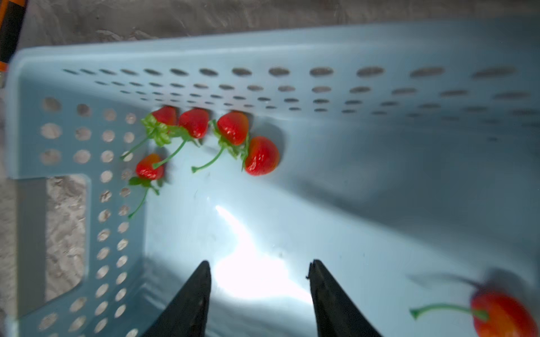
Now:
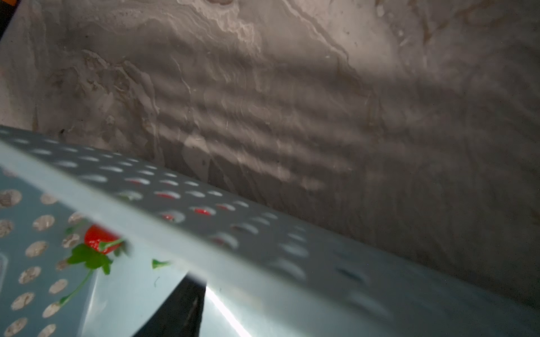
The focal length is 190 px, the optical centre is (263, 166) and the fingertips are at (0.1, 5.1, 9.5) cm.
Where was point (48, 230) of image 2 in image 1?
[110, 163]
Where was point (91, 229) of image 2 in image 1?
[140, 164]
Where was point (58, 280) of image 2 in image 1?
[123, 204]
